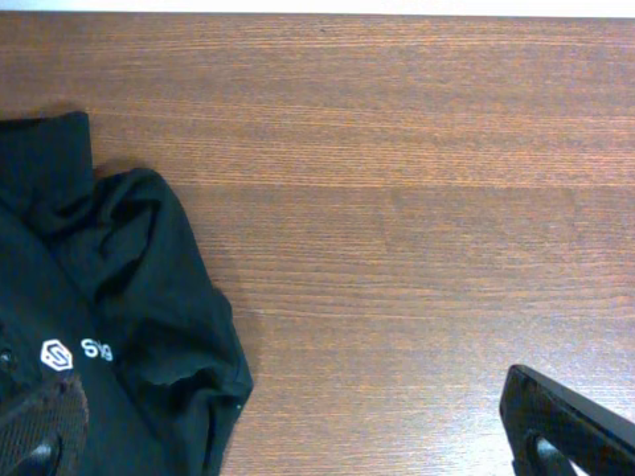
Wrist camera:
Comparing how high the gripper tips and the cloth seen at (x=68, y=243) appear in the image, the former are lower.
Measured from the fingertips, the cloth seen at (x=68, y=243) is 0.24 m away.
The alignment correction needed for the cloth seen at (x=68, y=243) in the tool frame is 0.15 m left and 0.06 m down.
